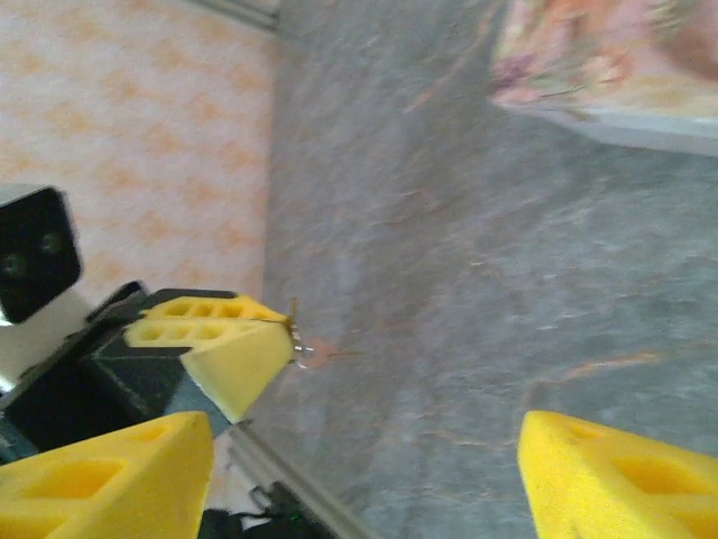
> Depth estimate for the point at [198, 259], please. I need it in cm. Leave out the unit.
74.0
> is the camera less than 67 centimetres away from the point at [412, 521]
yes
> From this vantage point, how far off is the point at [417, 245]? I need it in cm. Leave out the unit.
37.6
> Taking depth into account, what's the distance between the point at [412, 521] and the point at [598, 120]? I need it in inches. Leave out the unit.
12.9
